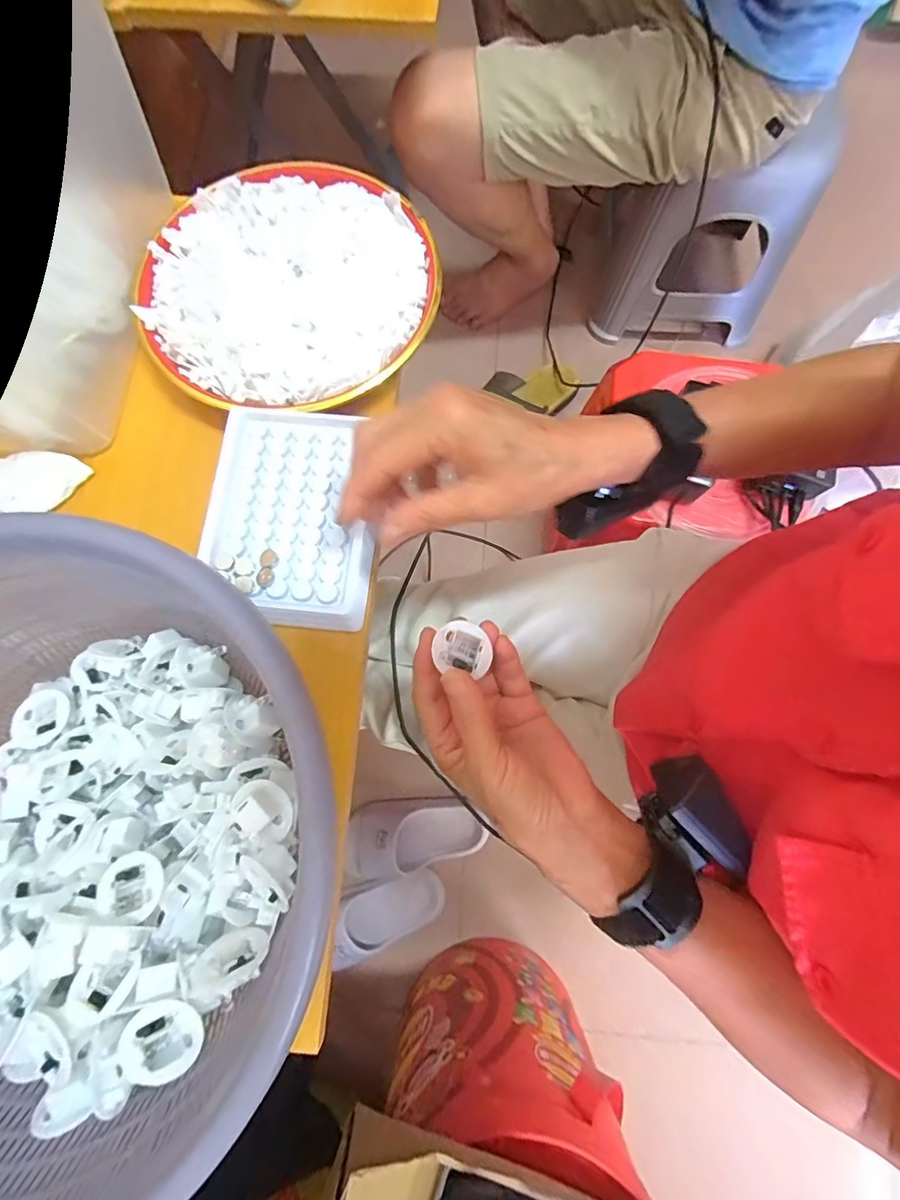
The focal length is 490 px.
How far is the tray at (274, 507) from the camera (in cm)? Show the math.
Endpoints: (284, 410), (284, 626)
Real size ≈ 13.6 cm
Size in the image = 626 − 410 = 216 px
Depth = focal length × real size ÷ size in the image = 490 × 13.6 ÷ 216 = 30.9 cm
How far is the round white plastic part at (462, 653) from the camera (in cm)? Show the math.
Endpoints: (430, 649), (493, 649)
Real size ≈ 3.4 cm
Size in the image = 493 − 430 = 63 px
Depth = focal length × real size ÷ size in the image = 490 × 3.4 ÷ 63 = 26.4 cm
